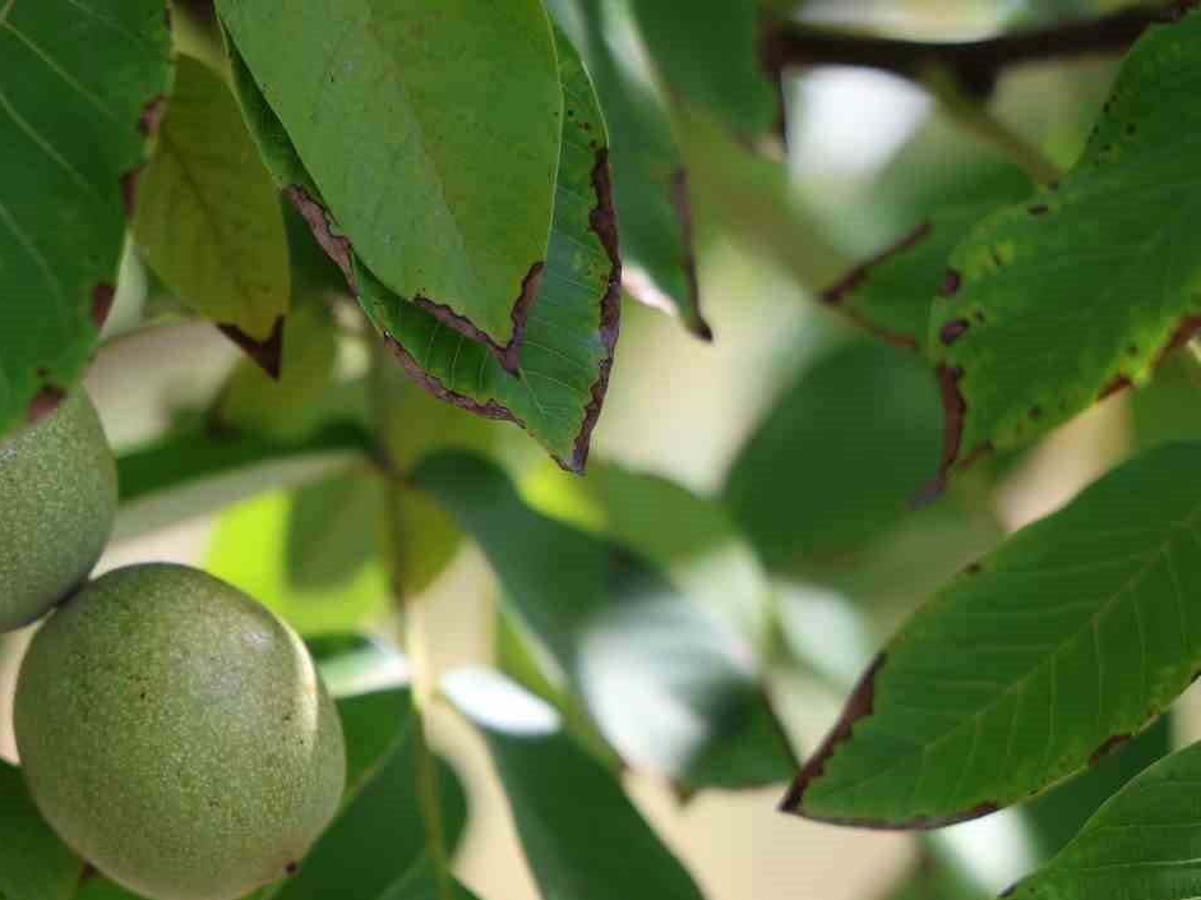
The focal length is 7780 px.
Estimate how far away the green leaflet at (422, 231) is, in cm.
89.2
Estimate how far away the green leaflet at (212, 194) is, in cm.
95.3
